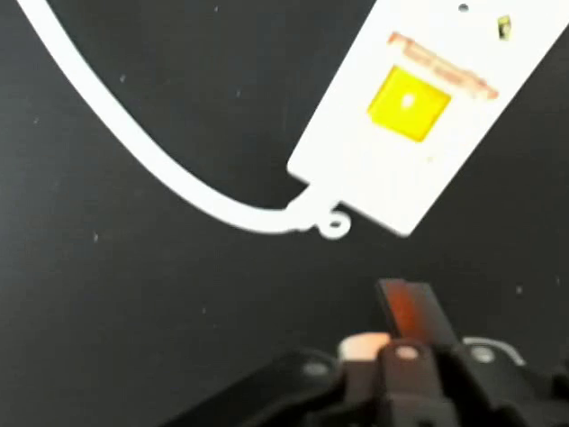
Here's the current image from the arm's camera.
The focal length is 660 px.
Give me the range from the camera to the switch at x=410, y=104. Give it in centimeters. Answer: Around 22.2 cm.
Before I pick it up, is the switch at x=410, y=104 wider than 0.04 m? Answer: No
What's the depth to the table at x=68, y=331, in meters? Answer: Looks like 0.353 m.
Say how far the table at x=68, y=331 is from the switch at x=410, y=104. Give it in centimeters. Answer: Close to 22.5 cm.
